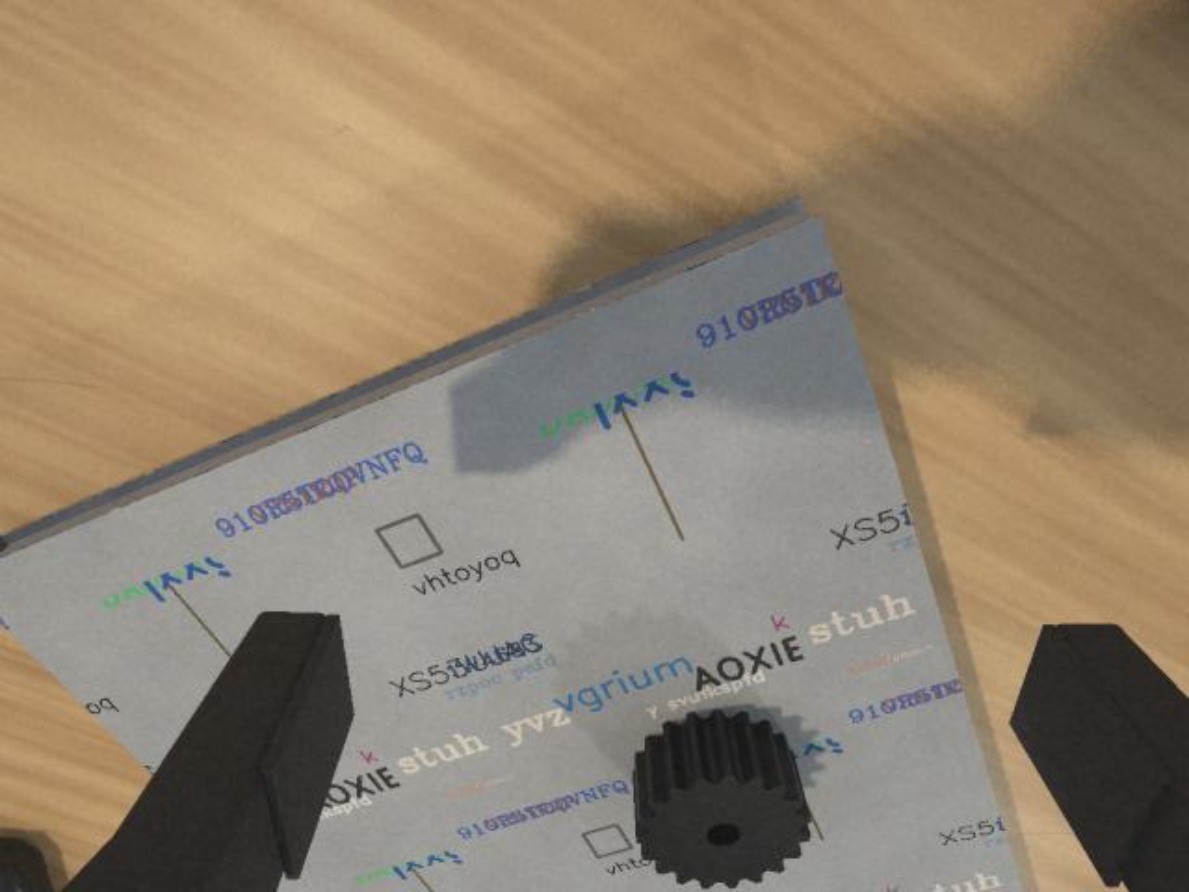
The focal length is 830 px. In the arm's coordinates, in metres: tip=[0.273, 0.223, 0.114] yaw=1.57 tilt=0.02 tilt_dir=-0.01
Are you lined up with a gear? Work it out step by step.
Gear: pixel (714, 790)
Going straight down, the gripper lands at: (659, 472)
Gap right in the image ≈ 0.013 m
Gap up in the image ≈ -0.058 m
Image right, in the arm's axes = (cos(yaw), sin(yaw)) = (cos(1.57), sin(1.57)) = (0.001, 1.000)
Image up, in the arm's axes = (-sin(yaw), cos(yaw)) = (-1.000, 0.001)
Move = gap right * image right + gap up * image up = 0.013 * (0.001, 1.000) + (-0.058) * (-1.000, 0.001) = (0.058, 0.013) m
Goal = tip + move = (0.273, 0.223) + (0.058, 0.013) = (0.331, 0.236) m
Distance to move = sqrt(0.058^2 + 0.013^2) = 0.059 m
Lined up (within 0.02 m)? 0.059 >= 0.02, so no
